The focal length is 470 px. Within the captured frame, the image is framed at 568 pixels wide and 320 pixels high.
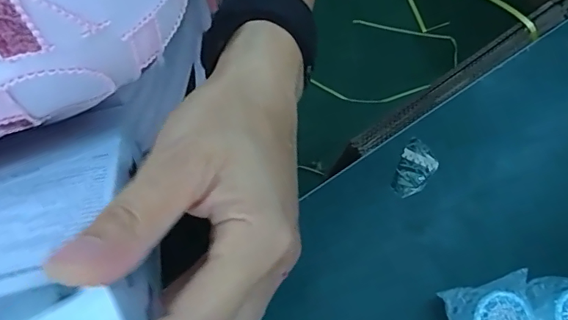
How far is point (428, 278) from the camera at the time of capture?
19.55 inches

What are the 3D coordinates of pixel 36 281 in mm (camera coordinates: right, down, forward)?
(-75, 37, 148)

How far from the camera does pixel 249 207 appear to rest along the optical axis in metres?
0.172

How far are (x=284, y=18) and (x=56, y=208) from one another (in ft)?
0.424

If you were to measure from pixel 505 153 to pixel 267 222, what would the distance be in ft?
1.781

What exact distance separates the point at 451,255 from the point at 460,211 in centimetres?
5.8

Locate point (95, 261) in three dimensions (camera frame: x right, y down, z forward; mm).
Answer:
(-54, 30, 139)

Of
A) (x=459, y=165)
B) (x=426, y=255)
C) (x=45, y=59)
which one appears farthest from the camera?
(x=459, y=165)

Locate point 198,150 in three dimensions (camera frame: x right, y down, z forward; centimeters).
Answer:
(-3.1, -0.3, 17.6)

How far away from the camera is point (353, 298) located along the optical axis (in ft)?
1.690

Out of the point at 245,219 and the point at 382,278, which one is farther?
the point at 382,278

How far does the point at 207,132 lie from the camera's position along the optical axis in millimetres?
181

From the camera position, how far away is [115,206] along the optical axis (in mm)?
154

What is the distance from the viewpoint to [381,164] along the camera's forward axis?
22.23 inches

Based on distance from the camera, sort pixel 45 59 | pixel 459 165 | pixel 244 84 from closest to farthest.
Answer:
pixel 45 59
pixel 244 84
pixel 459 165

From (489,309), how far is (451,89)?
29.7 cm

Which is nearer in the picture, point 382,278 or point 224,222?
point 224,222

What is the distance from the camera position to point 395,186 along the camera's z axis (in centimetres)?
54.6

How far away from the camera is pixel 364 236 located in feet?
1.778

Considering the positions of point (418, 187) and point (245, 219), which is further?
point (418, 187)

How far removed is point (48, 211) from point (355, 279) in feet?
1.302

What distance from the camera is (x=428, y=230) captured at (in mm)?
518

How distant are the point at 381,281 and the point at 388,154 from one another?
0.153 m
